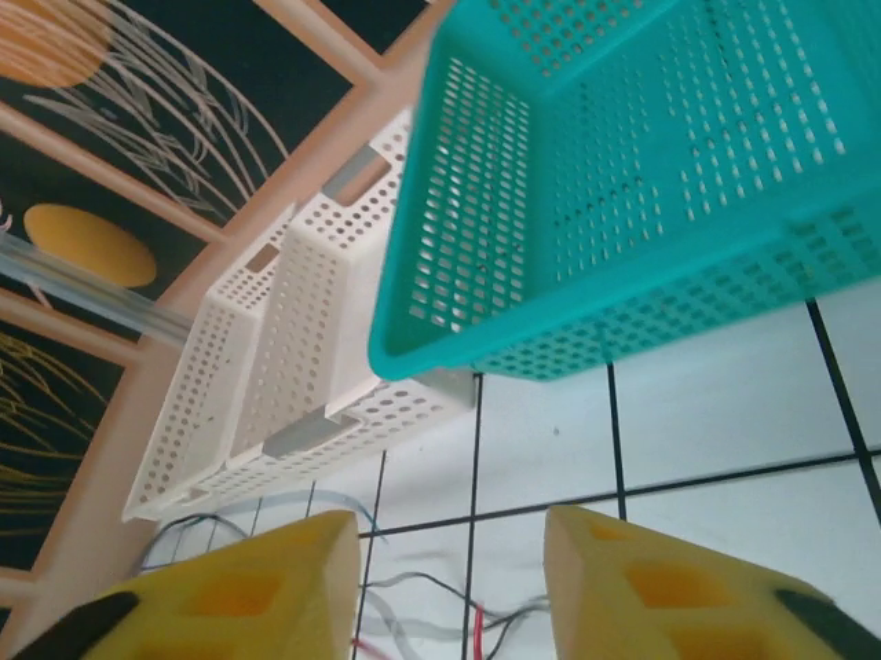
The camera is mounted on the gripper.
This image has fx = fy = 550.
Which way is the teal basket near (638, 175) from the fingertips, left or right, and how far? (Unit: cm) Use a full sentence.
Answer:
The horizontal offset in the image from the tool tip to the teal basket near (638, 175) is 12.4 cm right.
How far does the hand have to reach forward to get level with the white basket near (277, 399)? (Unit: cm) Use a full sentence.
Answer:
The forward offset of the white basket near (277, 399) from the gripper's fingertips along the approach axis is 34.4 cm.
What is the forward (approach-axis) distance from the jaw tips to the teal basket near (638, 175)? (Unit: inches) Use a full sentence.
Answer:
Ignoring sideways offset, the teal basket near (638, 175) is ahead of the fingertips along the gripper's axis by 11.4 in.
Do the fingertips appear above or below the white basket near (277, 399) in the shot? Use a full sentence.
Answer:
In the shot, the fingertips are below the white basket near (277, 399).
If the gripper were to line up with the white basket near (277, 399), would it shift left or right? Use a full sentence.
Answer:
Measured against the claw, the white basket near (277, 399) lies left.
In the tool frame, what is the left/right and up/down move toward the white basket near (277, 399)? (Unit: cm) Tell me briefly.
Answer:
Go 15.0 cm left and 19.8 cm down.
